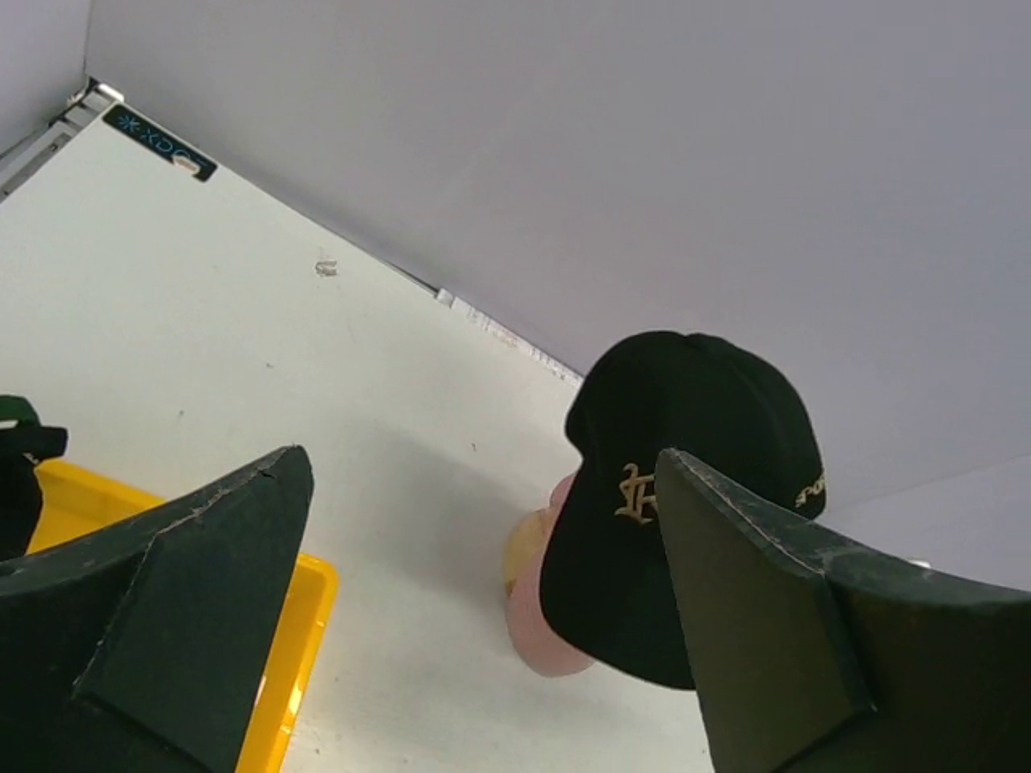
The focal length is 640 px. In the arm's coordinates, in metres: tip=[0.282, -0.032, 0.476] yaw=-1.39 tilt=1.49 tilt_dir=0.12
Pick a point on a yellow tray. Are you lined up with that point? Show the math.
Yellow tray: pixel (84, 500)
Spot straight below the gripper: (118, 694)
Gap right in the image ≈ -0.067 m
Gap up in the image ≈ 0.121 m
Image right, in the arm's axes = (cos(yaw), sin(yaw)) = (cos(-1.39), sin(-1.39)) = (0.180, -0.984)
Image up, in the arm's axes = (-sin(yaw), cos(yaw)) = (0.984, 0.180)
Move = gap right × image right + gap up × image up = -0.067 × (0.180, -0.984) + 0.121 × (0.984, 0.180) = (0.107, 0.088) m
New position = tip + move = (0.282, -0.032) + (0.107, 0.088) = (0.389, 0.056) m
Length of the move = √(0.107² + 0.088²) = 0.139 m
Lined up (within 0.02 m)? 0.139 ≥ 0.02, so no
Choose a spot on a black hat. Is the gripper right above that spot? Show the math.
Black hat: pixel (696, 395)
Spot straight below the gripper: (118, 694)
Gap right in the image ≈ 0.224 m
Gap up in the image ≈ 0.154 m
Image right, in the arm's axes = (cos(yaw), sin(yaw)) = (cos(-1.39), sin(-1.39)) = (0.180, -0.984)
Image up, in the arm's axes = (-sin(yaw), cos(yaw)) = (0.984, 0.180)
Move = gap right × image right + gap up × image up = 0.224 × (0.180, -0.984) + 0.154 × (0.984, 0.180) = (0.192, -0.193) m
New position = tip + move = (0.282, -0.032) + (0.192, -0.193) = (0.474, -0.225) m
Length of the move = √(0.192² + (-0.193)²) = 0.272 m
Lined up (within 0.02 m)? 0.272 ≥ 0.02, so no
